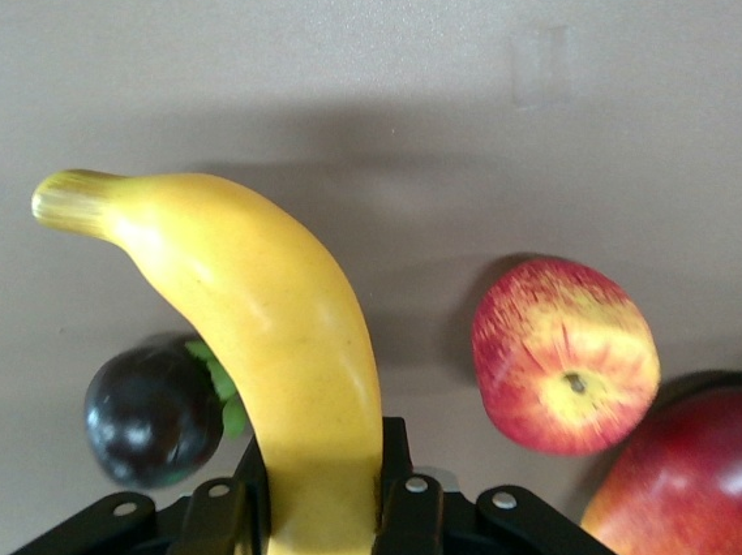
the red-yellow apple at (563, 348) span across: 0.06m
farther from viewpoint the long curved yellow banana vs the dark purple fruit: The dark purple fruit
